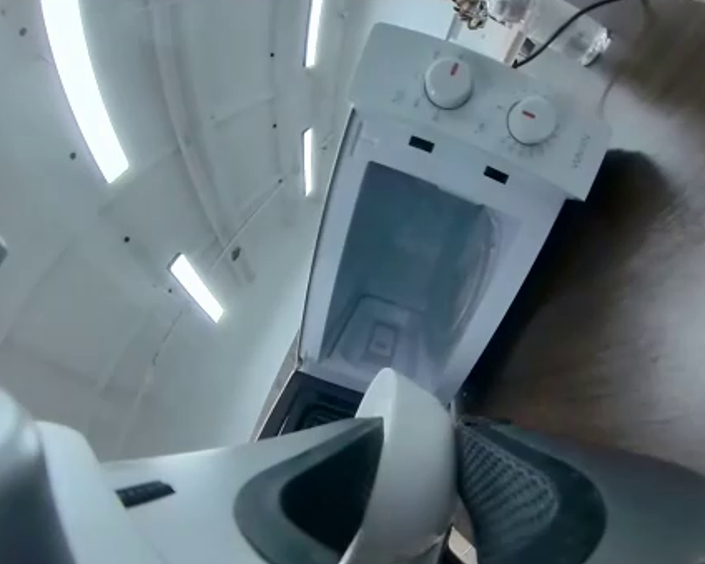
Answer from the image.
Please tell me the depth of point (354, 112) as seen from the camera. In centimetres, please. Tell me briefly. About 22.1 centimetres from the camera.
which of point (426, 94) and point (335, 247) does the camera see from farther away
Tell me briefly. Point (335, 247), by depth.
What's the depth to point (507, 501) in centimetres? Tell me briefly. About 5.2 centimetres from the camera.
how far point (354, 112) from point (507, 501)
In centimetres, please. Tell me briefly. roughly 29.1 centimetres
Distance between point (527, 405) and point (238, 142) please
In centimetres, please. Tell me briefly. 377.7 centimetres
